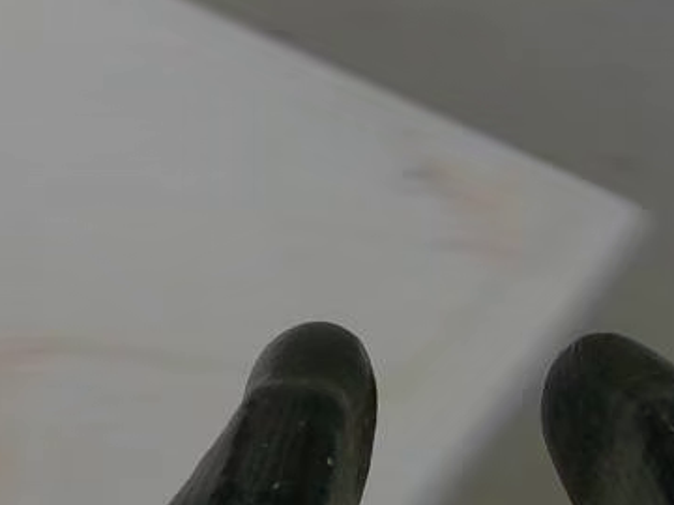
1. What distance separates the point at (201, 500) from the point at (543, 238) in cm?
33.4
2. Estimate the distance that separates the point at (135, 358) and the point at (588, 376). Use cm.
18.3
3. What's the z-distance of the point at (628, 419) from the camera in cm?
7.5
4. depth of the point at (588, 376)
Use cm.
8.7
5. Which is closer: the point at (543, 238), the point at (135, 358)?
point at (135, 358)
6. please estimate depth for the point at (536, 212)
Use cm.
40.2
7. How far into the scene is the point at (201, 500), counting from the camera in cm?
6.4
